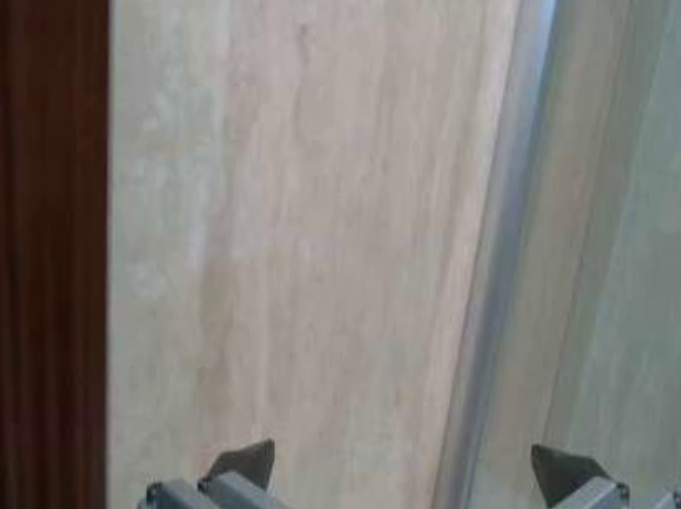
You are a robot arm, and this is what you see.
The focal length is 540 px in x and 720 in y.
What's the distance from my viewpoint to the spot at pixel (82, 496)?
12.8 in.
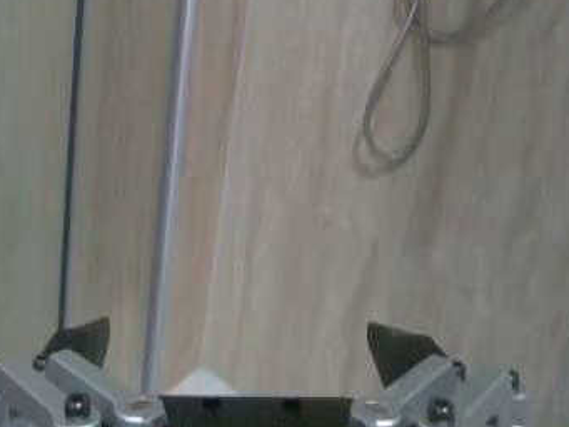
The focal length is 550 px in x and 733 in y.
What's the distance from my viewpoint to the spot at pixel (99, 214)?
40.9 in.
